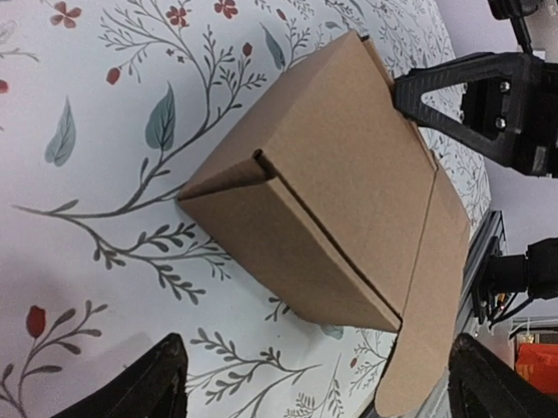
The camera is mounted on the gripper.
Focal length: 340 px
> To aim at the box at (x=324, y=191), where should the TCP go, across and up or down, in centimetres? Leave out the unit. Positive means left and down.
[-0.2, -3.4]
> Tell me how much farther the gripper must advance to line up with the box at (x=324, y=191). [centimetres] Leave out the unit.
4.4
